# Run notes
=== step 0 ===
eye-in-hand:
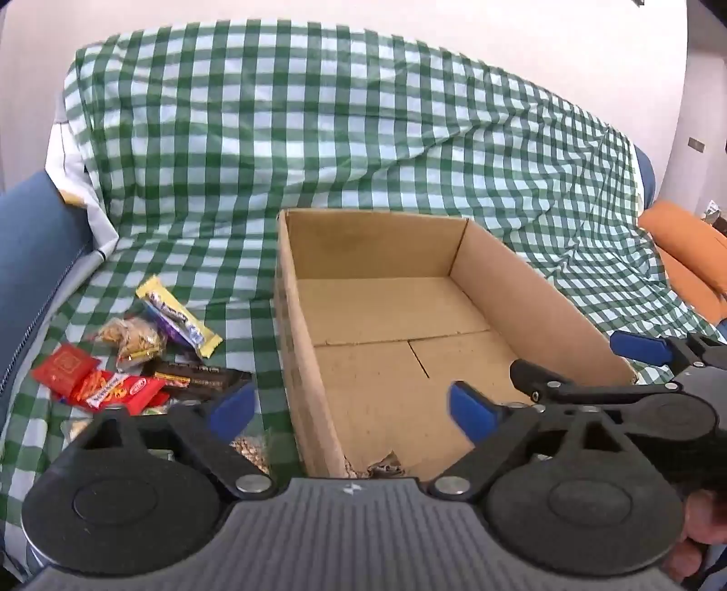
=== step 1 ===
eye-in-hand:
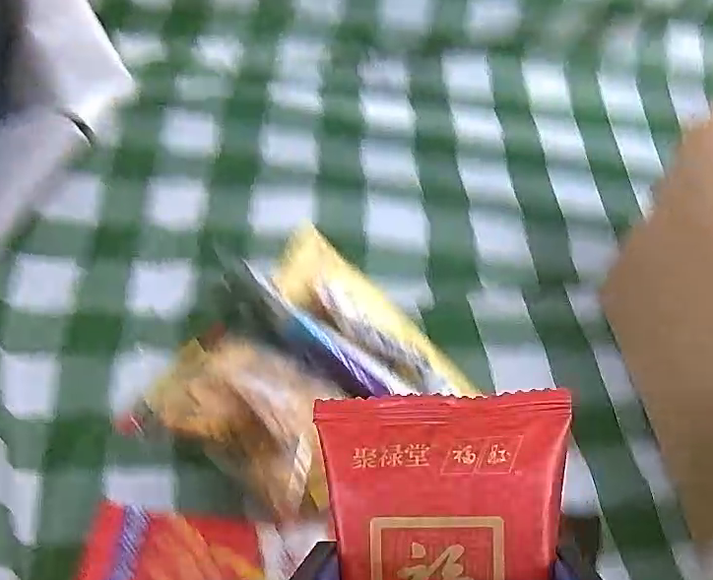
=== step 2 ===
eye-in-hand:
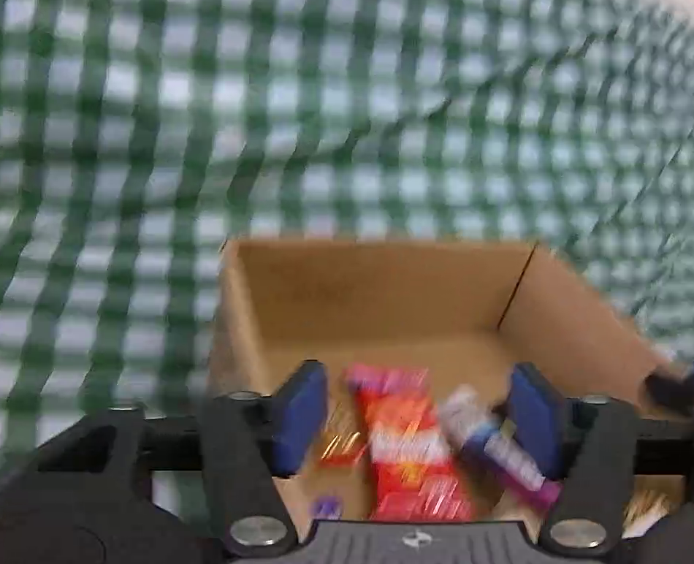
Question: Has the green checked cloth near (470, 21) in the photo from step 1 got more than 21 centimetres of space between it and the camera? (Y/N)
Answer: Y

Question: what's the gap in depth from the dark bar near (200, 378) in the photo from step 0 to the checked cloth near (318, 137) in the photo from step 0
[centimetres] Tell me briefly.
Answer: That's about 27.4 centimetres.

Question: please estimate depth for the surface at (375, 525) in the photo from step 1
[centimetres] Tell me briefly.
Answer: It's 14.1 centimetres away.

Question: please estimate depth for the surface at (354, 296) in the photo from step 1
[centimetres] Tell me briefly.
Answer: The surface at (354, 296) in the photo from step 1 sits about 29.8 centimetres away.

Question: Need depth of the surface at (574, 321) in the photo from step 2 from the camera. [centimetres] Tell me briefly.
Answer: Around 43.3 centimetres.

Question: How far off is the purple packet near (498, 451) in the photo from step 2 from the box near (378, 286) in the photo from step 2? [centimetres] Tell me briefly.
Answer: Best guess: 16.2 centimetres.

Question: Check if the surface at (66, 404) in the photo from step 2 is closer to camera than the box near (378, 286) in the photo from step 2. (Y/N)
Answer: Y

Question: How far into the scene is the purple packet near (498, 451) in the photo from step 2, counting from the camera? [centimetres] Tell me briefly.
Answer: It's 35.5 centimetres away.

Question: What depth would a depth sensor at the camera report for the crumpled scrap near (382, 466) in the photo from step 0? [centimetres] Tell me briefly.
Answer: Looks like 26.6 centimetres.

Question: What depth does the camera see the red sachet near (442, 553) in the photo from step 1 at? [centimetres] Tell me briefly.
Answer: Somewhere near 13.9 centimetres.

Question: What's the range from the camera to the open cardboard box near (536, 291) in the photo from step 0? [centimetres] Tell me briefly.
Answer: 37.6 centimetres from the camera.

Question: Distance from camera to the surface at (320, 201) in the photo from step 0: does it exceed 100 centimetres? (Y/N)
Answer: N

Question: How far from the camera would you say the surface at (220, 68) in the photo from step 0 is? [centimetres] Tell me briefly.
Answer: About 48.5 centimetres from the camera.

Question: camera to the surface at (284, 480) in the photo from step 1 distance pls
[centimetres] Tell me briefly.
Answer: I'd say 24.5 centimetres.

